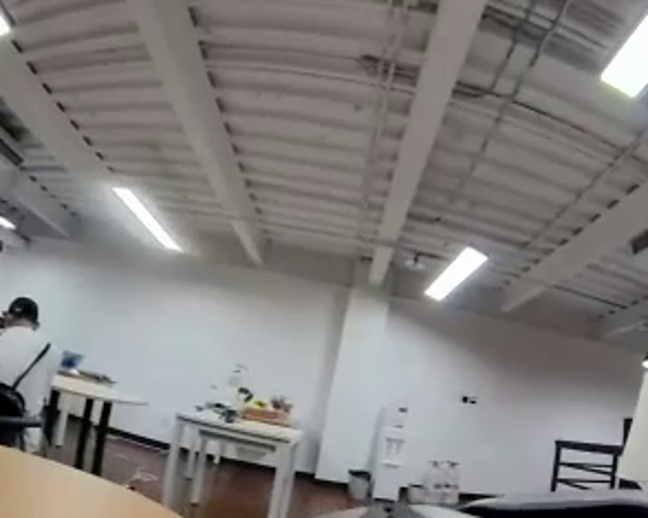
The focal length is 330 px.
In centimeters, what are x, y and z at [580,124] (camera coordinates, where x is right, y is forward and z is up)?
(156.8, 175.0, 95.5)

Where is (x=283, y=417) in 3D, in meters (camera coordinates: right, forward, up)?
(-0.467, 3.204, -1.630)

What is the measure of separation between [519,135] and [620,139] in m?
0.694

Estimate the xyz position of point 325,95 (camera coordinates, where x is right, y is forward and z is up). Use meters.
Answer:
(-0.014, 2.233, 1.099)

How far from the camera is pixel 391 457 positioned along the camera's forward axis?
3.019m

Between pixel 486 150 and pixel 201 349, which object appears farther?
pixel 201 349

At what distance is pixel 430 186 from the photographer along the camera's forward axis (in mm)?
2770

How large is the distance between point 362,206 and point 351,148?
0.699 metres

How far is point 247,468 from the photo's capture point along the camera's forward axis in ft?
10.958

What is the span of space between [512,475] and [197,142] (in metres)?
4.826

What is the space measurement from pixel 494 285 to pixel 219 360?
3650 mm

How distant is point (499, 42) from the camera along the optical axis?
5.099ft

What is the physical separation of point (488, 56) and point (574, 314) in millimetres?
4098

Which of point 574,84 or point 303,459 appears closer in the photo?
point 574,84

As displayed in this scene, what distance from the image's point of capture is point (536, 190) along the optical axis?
239.2cm

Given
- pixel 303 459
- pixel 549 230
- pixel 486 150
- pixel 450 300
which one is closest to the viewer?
pixel 486 150

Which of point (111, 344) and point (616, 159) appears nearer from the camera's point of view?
point (616, 159)

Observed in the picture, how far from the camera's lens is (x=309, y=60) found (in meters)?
2.010

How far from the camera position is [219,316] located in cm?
403.1

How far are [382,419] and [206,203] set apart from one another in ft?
10.401

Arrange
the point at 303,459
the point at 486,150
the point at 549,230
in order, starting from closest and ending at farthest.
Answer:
the point at 486,150 → the point at 549,230 → the point at 303,459

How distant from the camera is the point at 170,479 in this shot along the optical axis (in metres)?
1.704

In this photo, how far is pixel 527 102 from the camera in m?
1.793
